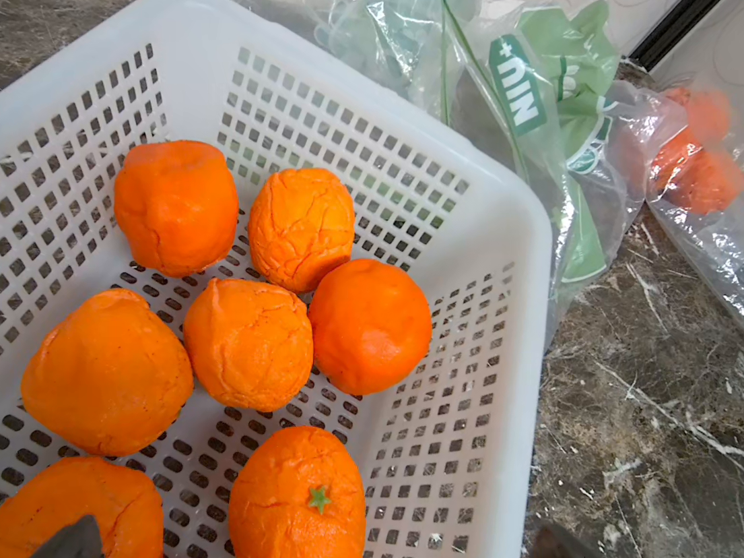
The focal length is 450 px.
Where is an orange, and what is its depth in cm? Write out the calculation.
Pixel: (107, 385)
Endpoints: (58, 325), (158, 435)
Size in the image = sqrt((158 - 58)**2 + (435 - 325)**2) = 149 px
Actual size ~ 6.2 cm
Distance = focal length * actual size / size in the image = 450 * 6.2 / 149 = 18.7 cm
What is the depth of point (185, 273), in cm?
26.9
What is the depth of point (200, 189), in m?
0.241
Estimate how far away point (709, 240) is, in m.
0.506
